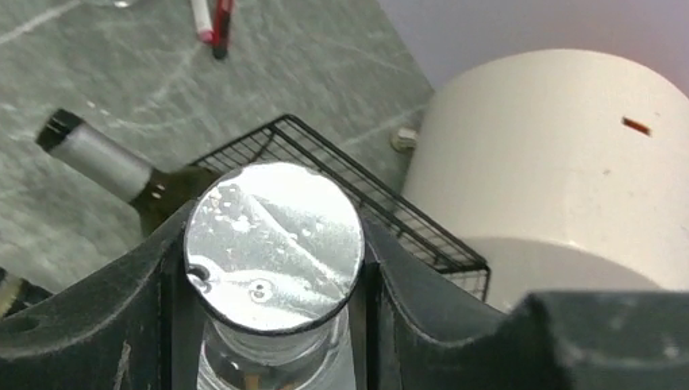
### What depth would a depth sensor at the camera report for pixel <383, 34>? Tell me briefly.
It's 0.63 m away.

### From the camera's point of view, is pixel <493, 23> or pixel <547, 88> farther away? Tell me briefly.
Pixel <493, 23>, it's more distant.

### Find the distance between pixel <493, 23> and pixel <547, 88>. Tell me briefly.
It's about 0.18 m.

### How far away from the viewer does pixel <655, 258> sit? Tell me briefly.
It's roughly 0.39 m from the lens.

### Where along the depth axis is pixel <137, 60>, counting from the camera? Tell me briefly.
About 0.44 m.

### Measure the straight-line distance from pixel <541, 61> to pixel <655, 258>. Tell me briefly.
They're about 0.16 m apart.

